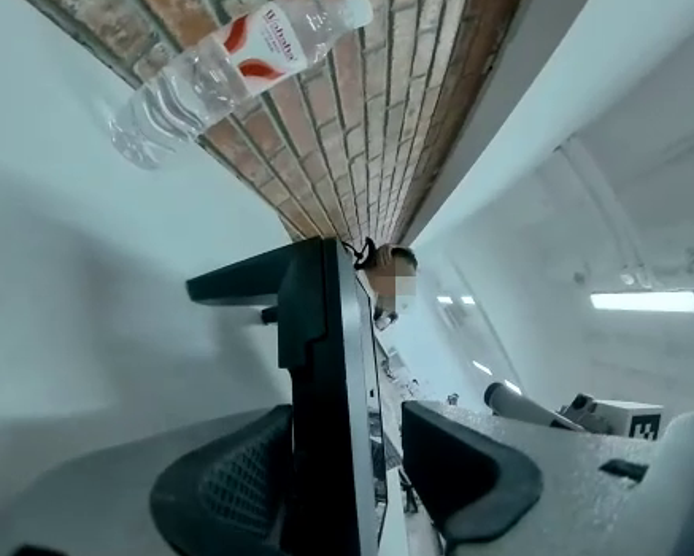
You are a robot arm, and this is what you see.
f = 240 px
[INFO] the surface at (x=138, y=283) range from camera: 112 millimeters
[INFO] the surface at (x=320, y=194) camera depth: 719 millimeters
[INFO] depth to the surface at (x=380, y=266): 1109 millimeters
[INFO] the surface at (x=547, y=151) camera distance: 1493 millimeters
